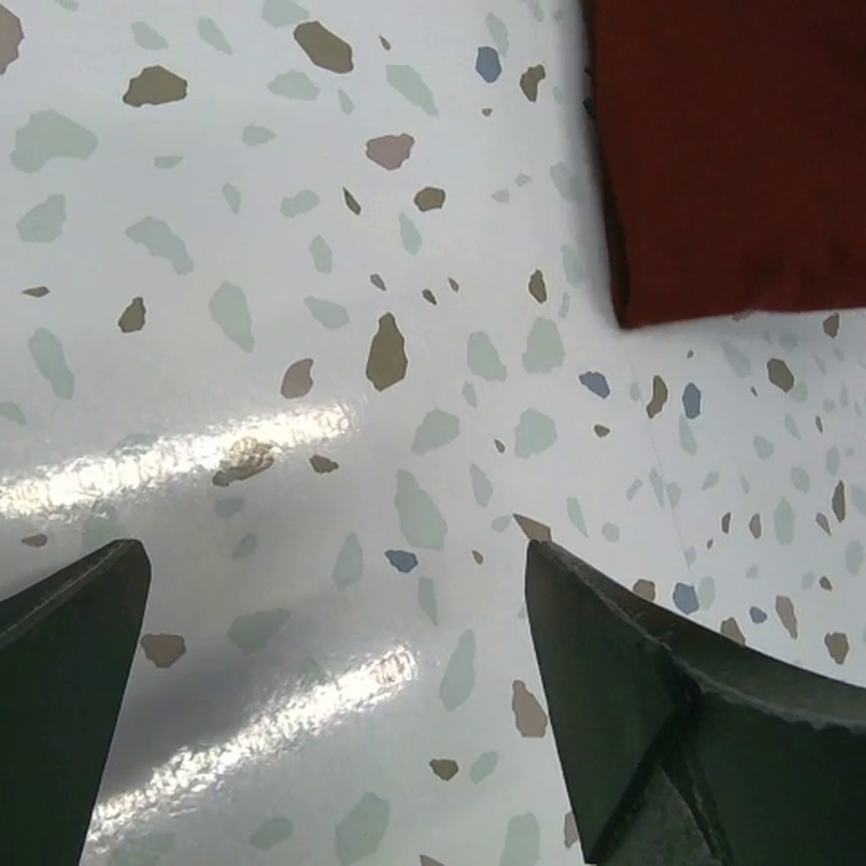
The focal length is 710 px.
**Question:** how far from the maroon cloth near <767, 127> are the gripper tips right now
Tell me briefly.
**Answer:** The gap between the jaw tips and the maroon cloth near <767, 127> is about 240 mm.

